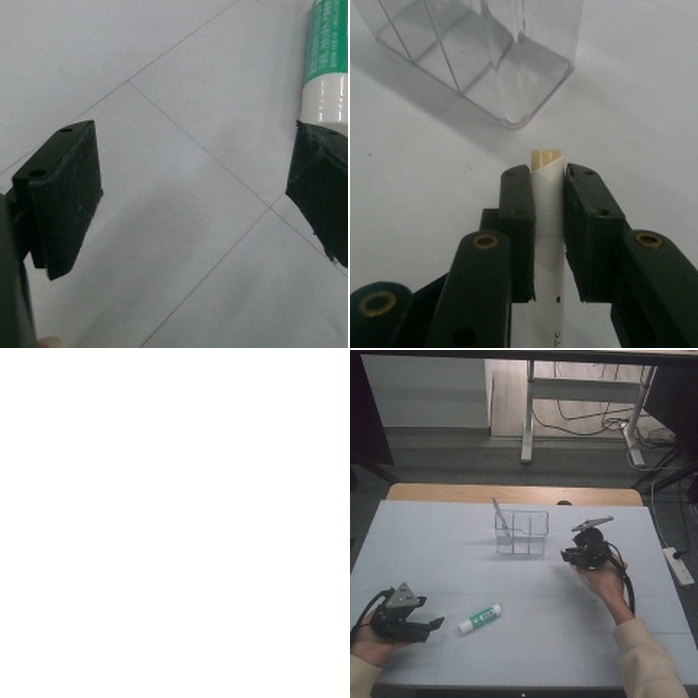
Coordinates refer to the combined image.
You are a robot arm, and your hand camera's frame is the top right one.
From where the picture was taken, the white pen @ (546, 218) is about 9.7 cm away.
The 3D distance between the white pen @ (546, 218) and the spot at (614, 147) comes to 8.7 cm.
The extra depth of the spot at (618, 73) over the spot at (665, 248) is 11.9 cm.
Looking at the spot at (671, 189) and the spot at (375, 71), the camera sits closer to the spot at (671, 189).
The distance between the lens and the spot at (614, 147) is 16.8 cm.
